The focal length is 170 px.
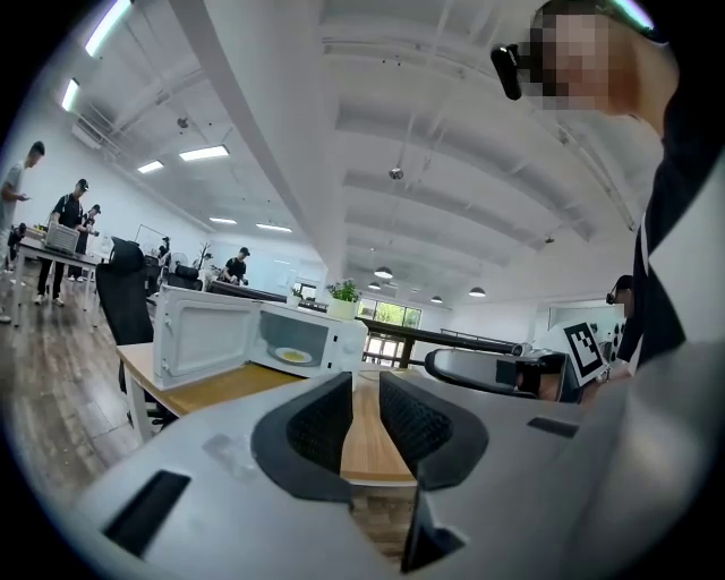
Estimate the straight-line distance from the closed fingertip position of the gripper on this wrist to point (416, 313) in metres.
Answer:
5.88

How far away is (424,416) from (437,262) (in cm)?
588.8

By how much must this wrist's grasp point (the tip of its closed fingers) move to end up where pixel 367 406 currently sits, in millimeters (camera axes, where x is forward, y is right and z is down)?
(402, 0, 336)

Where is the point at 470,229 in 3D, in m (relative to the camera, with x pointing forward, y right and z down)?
(3.767, 2.636, -1.528)

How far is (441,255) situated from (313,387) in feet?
18.44

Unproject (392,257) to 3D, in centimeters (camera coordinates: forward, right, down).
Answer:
(558.4, 90.6, -108.5)

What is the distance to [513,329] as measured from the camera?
4.43 m

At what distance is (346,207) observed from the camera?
4.03 metres

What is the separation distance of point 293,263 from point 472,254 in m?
5.51

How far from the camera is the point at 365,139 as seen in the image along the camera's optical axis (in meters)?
2.19

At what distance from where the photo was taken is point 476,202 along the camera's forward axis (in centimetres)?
300.5

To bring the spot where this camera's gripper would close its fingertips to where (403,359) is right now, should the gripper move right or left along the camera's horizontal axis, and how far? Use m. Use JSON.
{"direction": "right", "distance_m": 0.268}

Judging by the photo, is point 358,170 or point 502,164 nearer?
point 502,164

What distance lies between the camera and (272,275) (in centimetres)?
490.4

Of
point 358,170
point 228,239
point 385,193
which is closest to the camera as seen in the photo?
point 358,170

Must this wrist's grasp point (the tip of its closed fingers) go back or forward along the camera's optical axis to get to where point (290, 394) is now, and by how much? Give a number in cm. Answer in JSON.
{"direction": "back", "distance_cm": 4.1}

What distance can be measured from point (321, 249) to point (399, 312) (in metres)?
3.38

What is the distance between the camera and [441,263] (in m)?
5.36

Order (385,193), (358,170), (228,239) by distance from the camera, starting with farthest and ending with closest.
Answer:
1. (228,239)
2. (385,193)
3. (358,170)

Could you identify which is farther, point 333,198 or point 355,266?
point 355,266

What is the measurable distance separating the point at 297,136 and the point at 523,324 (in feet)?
22.83

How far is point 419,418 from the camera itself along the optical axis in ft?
0.21

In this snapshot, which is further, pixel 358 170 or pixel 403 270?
pixel 403 270

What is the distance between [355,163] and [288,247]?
11.141 feet

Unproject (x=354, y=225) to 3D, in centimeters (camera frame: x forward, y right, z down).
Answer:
(460.3, -31.2, -179.9)

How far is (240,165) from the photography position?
229.9 cm

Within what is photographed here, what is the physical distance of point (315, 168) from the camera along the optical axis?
201.7 centimetres
